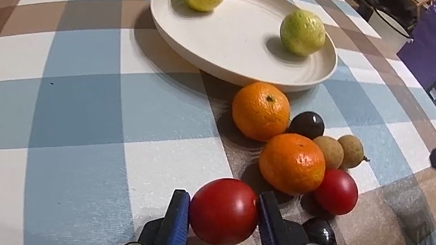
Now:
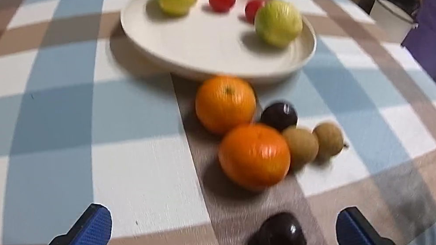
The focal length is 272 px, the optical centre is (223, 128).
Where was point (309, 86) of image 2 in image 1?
[328, 97]
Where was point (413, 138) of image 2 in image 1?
[415, 154]
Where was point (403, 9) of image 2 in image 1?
[400, 22]
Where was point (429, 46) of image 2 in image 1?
[422, 61]
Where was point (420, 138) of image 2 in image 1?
[421, 154]
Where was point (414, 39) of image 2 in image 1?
[408, 53]
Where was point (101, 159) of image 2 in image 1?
[135, 157]
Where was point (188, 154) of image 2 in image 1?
[224, 157]
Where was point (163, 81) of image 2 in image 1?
[192, 79]
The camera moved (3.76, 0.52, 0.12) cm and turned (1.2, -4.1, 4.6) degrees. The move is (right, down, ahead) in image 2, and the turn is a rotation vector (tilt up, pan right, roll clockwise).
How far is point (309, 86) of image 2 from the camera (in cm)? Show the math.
Match in image 1: (328, 97)
Lens distortion: too large to triangulate
Depth ≈ 24.6 cm
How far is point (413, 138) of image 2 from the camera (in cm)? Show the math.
Match in image 1: (415, 154)
Lens distortion: too large to triangulate
Depth ≈ 23.2 cm
